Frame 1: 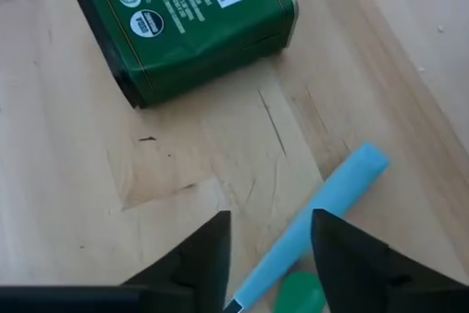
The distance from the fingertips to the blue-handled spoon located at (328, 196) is four centimetres.
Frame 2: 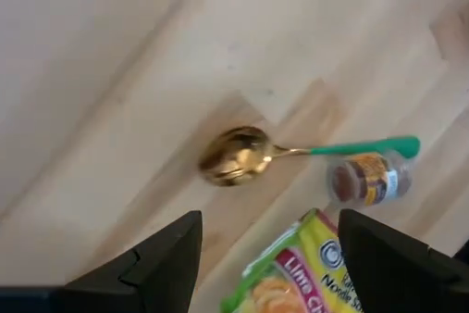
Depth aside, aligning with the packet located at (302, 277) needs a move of three centimetres to the right and ten centimetres down.
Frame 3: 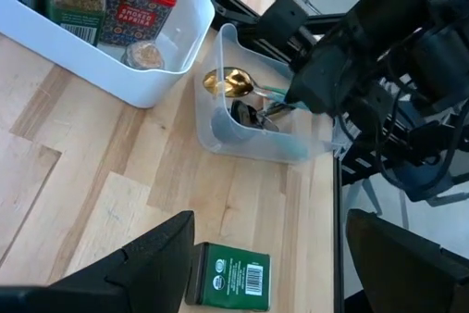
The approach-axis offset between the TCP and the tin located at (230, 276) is fourteen centimetres.
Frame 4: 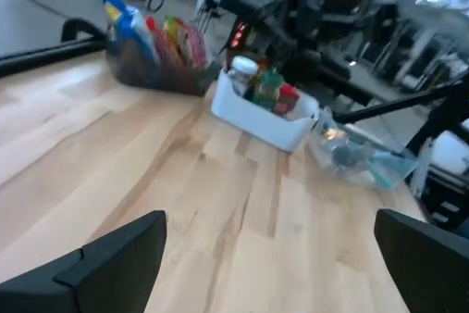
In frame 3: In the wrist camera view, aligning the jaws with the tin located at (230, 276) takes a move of three centimetres to the left and fourteen centimetres down.
